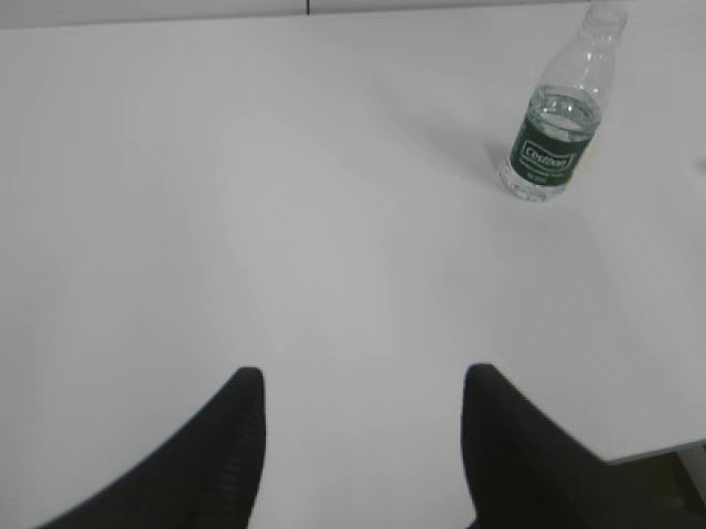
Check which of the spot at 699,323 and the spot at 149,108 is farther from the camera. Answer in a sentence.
Of the pair the spot at 699,323 and the spot at 149,108, the one farther out is the spot at 149,108.
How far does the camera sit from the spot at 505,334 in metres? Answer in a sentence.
The camera sees the spot at 505,334 at a depth of 0.400 meters.
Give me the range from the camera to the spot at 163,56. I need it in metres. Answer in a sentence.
Along the camera's viewing axis, the spot at 163,56 is 0.591 meters out.
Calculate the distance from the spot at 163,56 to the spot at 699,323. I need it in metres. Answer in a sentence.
A string stretched from the spot at 163,56 to the spot at 699,323 would measure 0.565 meters.
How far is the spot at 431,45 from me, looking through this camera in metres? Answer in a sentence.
From the lens, the spot at 431,45 is about 0.632 meters away.
